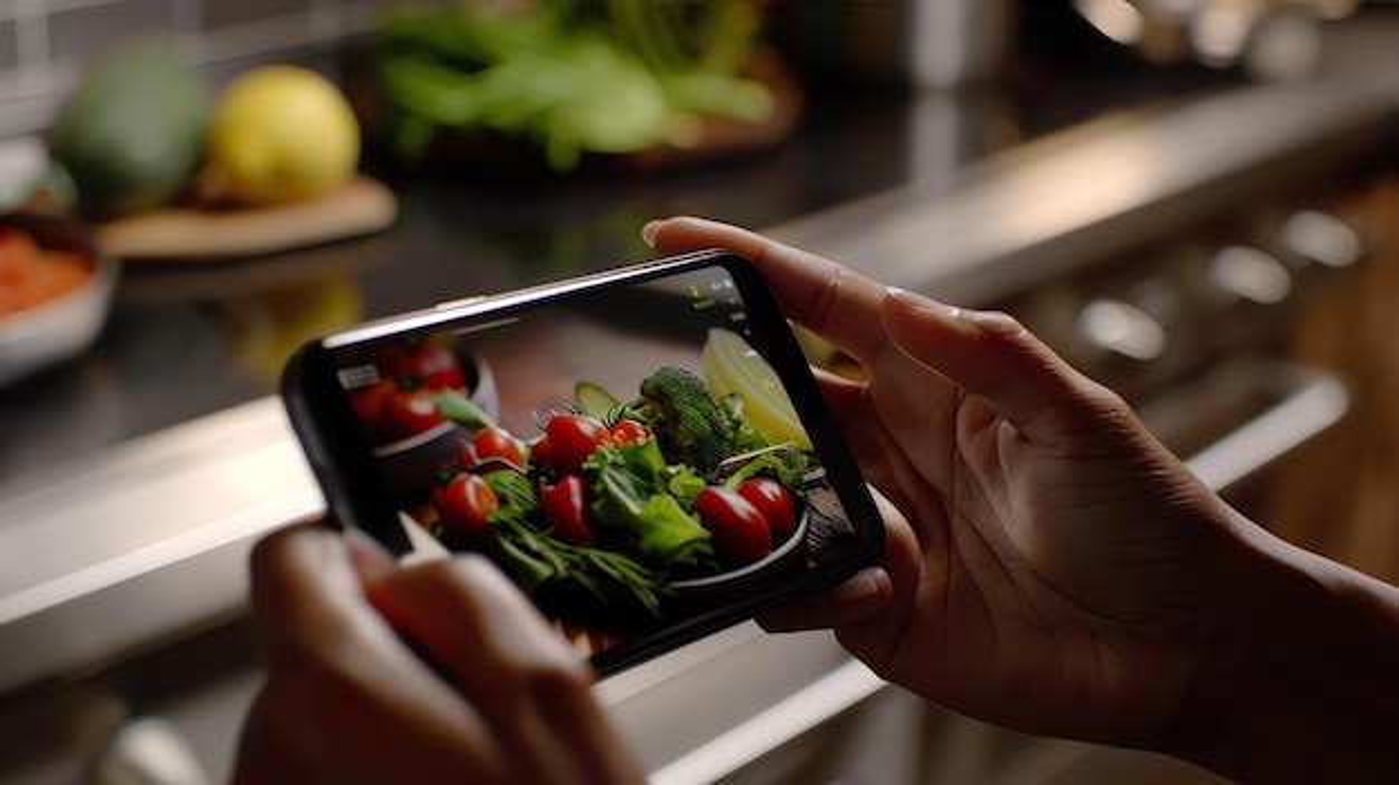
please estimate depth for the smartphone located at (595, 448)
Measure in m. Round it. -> 0.7 meters
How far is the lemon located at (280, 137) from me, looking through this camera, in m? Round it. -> 1.2 meters
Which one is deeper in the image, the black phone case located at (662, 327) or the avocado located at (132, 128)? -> The avocado
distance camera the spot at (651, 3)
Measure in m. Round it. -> 1.4 meters
